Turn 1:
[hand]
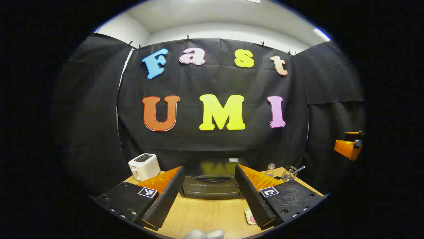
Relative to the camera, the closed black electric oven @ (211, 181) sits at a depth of 344 millimetres.
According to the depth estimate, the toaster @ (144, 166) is 464 millimetres from the camera.
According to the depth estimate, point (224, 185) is 379 millimetres from the camera.
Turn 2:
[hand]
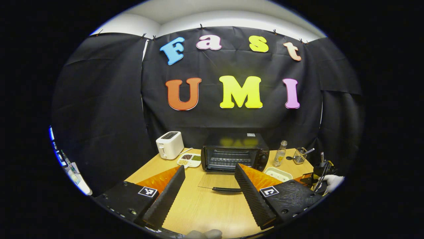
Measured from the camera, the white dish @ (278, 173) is 425 millimetres away.
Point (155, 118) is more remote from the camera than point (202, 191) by 518 millimetres.
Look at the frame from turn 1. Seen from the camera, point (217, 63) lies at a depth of 795 millimetres.
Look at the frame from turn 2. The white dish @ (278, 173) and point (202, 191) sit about 410 millimetres from each other.
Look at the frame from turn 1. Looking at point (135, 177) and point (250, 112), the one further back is point (250, 112).
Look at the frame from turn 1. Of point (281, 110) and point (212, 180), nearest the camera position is point (212, 180).
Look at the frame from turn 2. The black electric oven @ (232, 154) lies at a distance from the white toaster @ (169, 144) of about 401 millimetres.
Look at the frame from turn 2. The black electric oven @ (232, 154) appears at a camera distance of 623 millimetres.
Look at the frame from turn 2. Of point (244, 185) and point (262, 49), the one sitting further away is point (262, 49).
